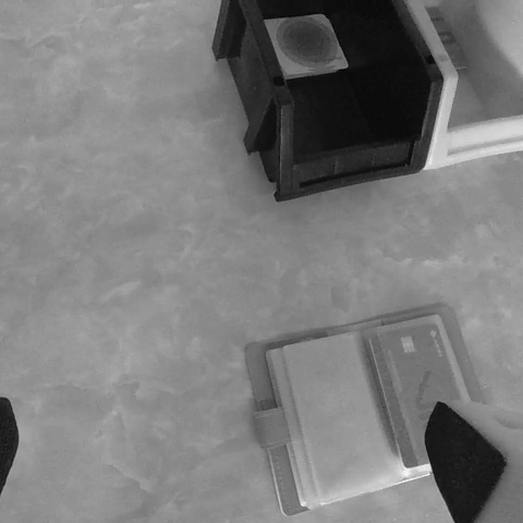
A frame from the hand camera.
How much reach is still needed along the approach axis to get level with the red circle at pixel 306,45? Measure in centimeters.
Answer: 33.3
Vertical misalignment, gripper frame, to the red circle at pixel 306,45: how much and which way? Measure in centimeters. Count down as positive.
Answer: -5.7
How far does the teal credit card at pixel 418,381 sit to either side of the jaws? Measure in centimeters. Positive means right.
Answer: 13.3
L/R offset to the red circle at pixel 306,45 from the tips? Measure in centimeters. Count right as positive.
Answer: 6.8
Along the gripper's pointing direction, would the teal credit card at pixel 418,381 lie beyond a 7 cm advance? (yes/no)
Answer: Yes
